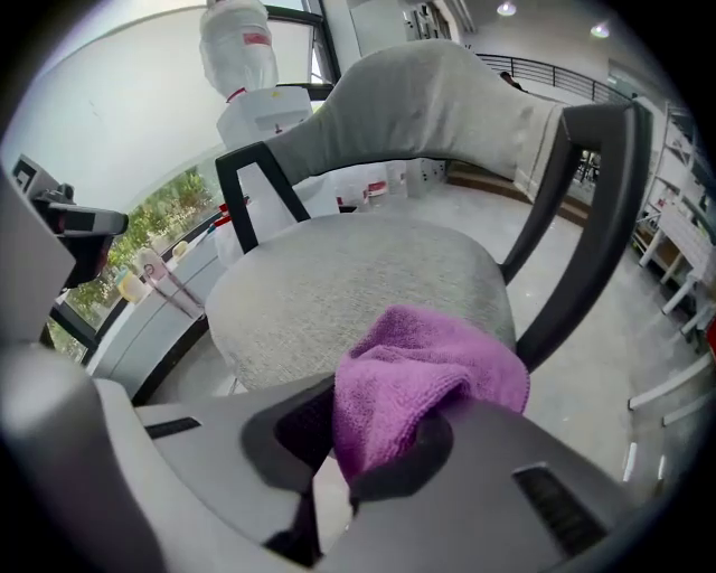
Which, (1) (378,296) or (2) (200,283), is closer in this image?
(1) (378,296)

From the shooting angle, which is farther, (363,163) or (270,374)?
(363,163)

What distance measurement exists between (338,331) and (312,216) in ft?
2.286

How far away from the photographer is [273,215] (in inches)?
25.54

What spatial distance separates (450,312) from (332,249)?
0.605 feet

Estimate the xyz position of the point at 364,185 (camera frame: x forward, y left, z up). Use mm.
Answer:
(1033, -62, 713)

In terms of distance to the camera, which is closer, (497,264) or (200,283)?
(497,264)

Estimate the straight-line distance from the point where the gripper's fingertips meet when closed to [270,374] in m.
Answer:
0.084

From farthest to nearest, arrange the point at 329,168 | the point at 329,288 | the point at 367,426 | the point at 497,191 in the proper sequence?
the point at 497,191
the point at 329,168
the point at 329,288
the point at 367,426

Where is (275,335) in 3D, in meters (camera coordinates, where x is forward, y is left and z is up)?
(0.165, 0.083, -0.046)

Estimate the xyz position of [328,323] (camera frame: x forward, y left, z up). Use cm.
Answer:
(16.2, 2.6, -3.2)

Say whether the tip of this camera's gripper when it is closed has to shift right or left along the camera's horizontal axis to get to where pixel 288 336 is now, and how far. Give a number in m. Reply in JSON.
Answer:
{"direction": "left", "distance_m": 0.060}

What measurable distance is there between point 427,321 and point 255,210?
66.8 centimetres

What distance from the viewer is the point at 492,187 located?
4.364 ft

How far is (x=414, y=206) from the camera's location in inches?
50.81

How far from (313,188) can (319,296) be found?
25.53 inches

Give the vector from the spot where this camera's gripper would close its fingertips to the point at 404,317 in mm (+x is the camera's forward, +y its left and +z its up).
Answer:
(13, -43, 34)

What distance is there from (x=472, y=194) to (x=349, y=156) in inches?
67.56

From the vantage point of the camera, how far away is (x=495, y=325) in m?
0.136

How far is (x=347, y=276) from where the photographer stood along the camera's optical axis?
0.203 meters

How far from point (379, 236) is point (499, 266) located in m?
0.198

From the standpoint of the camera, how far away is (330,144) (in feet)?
1.035

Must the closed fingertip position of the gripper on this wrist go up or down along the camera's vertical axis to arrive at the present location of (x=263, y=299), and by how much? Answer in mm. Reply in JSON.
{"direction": "up", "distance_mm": 42}

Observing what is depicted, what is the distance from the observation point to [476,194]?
136.1 cm

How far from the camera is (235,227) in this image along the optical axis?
291 millimetres

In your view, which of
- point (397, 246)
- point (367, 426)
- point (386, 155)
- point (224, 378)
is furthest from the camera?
point (224, 378)

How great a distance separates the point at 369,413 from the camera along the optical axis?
81mm
